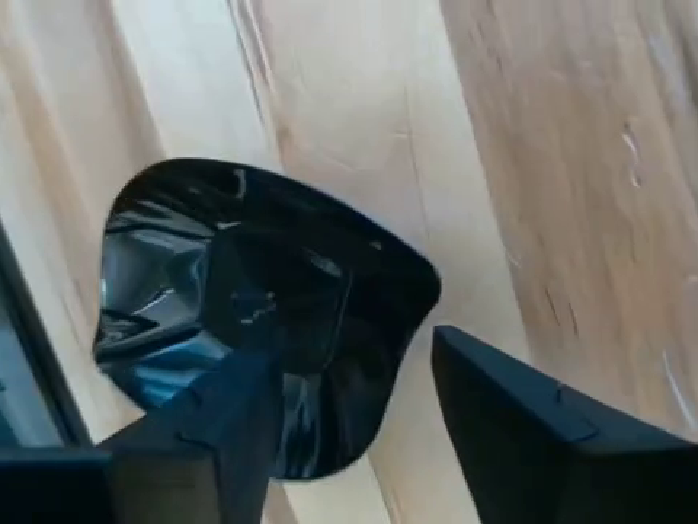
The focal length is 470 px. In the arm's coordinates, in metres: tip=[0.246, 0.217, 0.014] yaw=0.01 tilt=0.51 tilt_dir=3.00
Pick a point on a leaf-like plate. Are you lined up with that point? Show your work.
Leaf-like plate: pixel (261, 315)
Spot straight below the gripper: (369, 339)
Offset right in the image ≈ -0.025 m
Offset up in the image ≈ 0.004 m
Image right, in the arm's axes = (cos(yaw), sin(yaw)) = (cos(0.01), sin(0.01)) = (1.000, 0.010)
Image up, in the arm's axes = (-sin(yaw), cos(yaw)) = (-0.010, 1.000)
Move = offset right × image right + offset up × image up = -0.025 × (1.000, 0.010) + 0.004 × (-0.010, 1.000) = (-0.025, 0.004) m
Goal = tip + move = (0.246, 0.217) + (-0.025, 0.004) = (0.221, 0.221) m
Length of the move = √((-0.025)² + 0.004²) = 0.025 m
Lined up (within 0.02 m)? 0.025 ≥ 0.02, so no
